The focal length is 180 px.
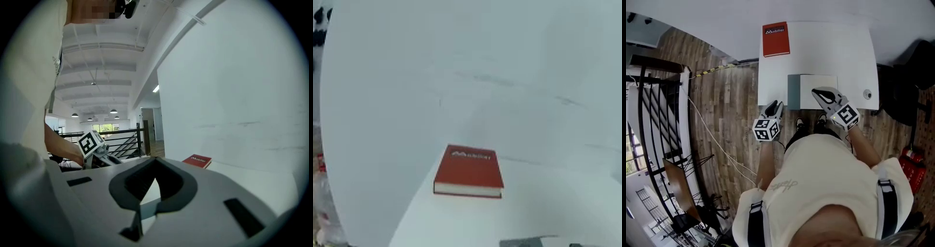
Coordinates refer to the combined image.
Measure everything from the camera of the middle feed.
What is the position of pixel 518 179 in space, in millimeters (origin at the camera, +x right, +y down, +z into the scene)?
(152, 177, 526)

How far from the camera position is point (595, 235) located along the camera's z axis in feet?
0.899

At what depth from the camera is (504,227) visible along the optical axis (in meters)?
0.321

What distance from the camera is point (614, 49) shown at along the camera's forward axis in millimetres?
528

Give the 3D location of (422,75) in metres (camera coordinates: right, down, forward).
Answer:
(-0.157, -0.163, 0.655)

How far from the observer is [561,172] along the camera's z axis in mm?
607

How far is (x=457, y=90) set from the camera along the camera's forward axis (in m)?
0.650

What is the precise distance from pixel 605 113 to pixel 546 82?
29.0 centimetres

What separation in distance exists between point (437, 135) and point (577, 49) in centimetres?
60.3

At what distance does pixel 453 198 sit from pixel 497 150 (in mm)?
308

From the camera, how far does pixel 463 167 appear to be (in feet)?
1.659

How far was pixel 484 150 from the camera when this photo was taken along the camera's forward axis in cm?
64.5

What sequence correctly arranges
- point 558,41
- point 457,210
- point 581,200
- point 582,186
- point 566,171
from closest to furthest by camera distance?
point 457,210 → point 581,200 → point 582,186 → point 558,41 → point 566,171

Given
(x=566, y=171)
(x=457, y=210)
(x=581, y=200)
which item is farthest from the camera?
(x=566, y=171)

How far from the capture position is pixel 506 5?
22.50 inches

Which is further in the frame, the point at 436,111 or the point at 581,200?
the point at 436,111

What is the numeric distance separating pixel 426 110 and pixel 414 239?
458mm

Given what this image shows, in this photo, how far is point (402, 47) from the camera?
0.646 metres

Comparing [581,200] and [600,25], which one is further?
[600,25]

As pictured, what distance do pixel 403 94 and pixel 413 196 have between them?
400 millimetres

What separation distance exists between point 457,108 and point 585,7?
0.598m

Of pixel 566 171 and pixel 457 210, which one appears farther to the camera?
pixel 566 171

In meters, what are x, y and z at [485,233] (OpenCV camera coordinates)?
(0.021, 0.209, 0.306)
